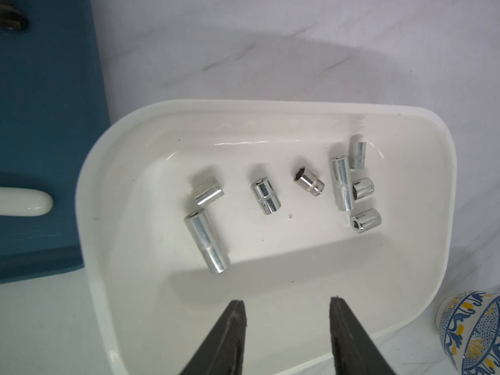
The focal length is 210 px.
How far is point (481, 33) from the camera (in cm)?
23.6
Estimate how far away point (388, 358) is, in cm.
28.2
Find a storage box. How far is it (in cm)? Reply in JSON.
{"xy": [264, 285], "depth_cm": 19.6}
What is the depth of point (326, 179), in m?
0.198
